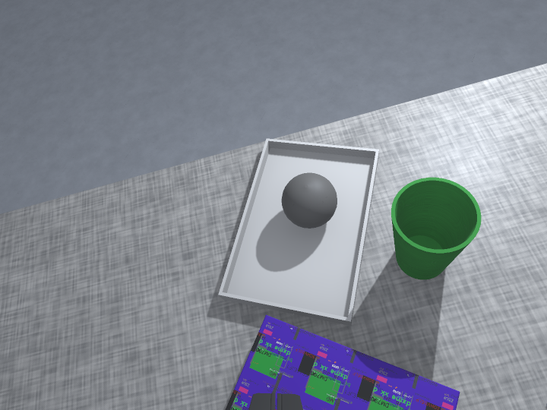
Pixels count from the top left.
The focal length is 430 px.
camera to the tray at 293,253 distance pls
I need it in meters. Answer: 0.447
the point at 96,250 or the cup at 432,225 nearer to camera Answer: cup at 432,225
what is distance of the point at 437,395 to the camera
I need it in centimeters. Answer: 34.2
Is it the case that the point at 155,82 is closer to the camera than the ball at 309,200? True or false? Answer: false
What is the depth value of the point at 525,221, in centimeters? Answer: 42.4
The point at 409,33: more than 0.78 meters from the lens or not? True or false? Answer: true
